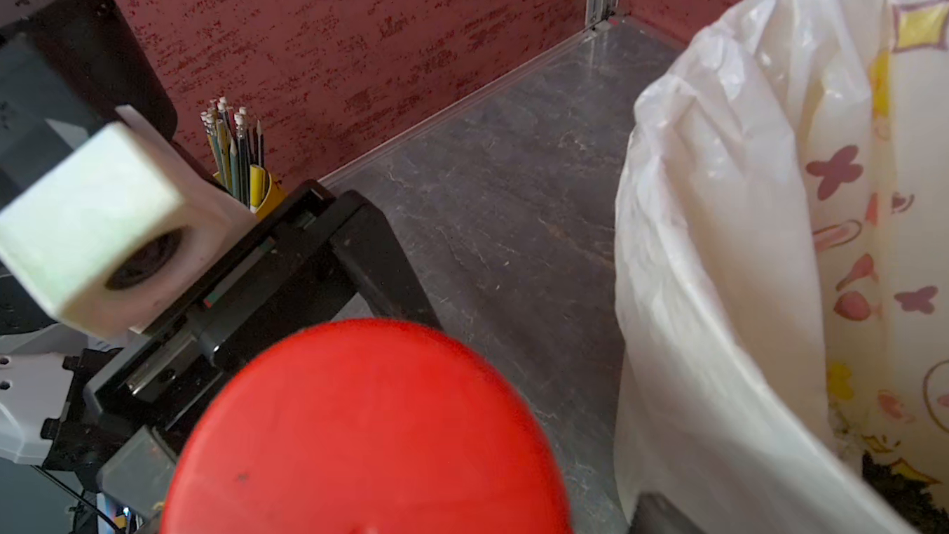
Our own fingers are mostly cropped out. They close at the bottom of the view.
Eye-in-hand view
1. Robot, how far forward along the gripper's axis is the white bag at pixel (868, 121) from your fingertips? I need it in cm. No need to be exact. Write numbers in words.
fifteen centimetres
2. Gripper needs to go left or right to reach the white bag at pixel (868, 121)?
right
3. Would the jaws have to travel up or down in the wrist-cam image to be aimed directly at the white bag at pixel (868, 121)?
up
